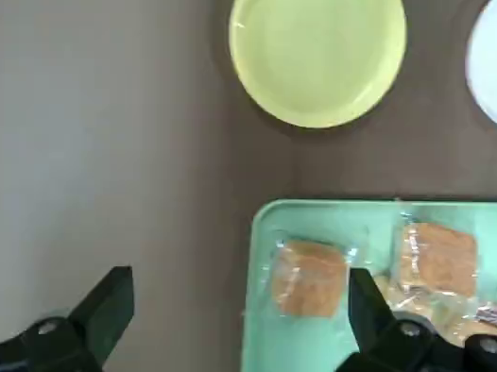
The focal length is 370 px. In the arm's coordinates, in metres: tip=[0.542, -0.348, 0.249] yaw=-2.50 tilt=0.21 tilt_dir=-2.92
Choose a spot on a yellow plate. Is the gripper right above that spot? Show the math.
Yellow plate: pixel (318, 17)
Spot straight below the gripper: (214, 153)
Offset right in the picture ≈ 0.113 m
Offset up in the picture ≈ 0.141 m
Picture right, in the arm's axes = (cos(yaw), sin(yaw)) = (cos(-2.50), sin(-2.50)) = (-0.801, -0.598)
Picture up, in the arm's axes = (-sin(yaw), cos(yaw)) = (0.598, -0.801)
Move = offset right × picture right + offset up × picture up = 0.113 × (-0.801, -0.598) + 0.141 × (0.598, -0.801) = (-0.006, -0.181) m
Goal = tip + move = (0.542, -0.348) + (-0.006, -0.181) = (0.536, -0.529) m
Distance to move = √((-0.006)² + (-0.181)²) = 0.181 m
Lined up (within 0.02 m)? 0.181 ≥ 0.02, so no
